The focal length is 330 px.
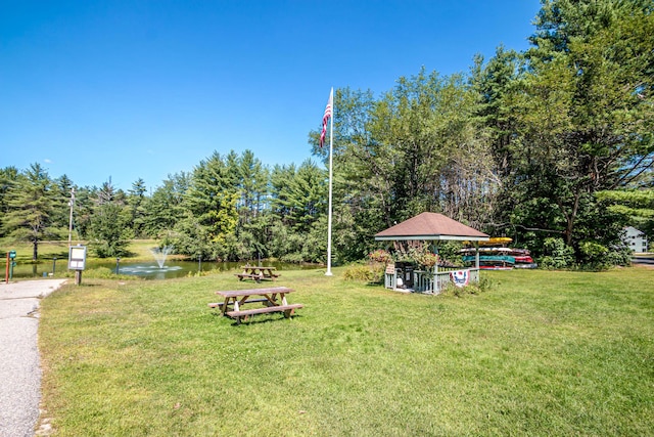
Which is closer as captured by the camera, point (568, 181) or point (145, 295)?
point (145, 295)

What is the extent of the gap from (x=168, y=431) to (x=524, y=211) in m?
24.6

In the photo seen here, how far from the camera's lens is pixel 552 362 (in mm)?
5012

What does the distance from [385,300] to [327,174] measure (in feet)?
84.9

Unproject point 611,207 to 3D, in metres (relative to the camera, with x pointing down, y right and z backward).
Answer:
(-0.59, 14.95, -17.12)

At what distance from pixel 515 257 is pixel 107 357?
2109cm

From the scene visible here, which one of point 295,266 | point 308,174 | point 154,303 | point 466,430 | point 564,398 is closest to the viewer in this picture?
point 466,430

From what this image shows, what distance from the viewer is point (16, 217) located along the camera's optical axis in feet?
109

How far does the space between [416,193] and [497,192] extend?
225 inches

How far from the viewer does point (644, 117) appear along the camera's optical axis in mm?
16281

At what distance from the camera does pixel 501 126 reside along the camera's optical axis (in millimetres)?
26969

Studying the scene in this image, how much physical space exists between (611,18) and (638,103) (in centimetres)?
535

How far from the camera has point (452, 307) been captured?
28.6 feet

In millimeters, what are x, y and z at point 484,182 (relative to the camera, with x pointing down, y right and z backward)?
(-2485, 10969, -22656)

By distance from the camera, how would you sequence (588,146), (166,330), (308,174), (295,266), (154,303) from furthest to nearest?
(308,174)
(295,266)
(588,146)
(154,303)
(166,330)

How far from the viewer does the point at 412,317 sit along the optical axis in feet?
24.8

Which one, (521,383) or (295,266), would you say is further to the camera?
(295,266)

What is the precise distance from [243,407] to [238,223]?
36741mm

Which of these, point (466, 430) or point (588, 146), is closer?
point (466, 430)

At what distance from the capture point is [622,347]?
18.8ft

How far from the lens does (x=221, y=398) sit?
12.2 feet

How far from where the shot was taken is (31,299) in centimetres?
866

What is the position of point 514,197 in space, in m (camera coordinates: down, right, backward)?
(-1.50, 13.11, -22.80)
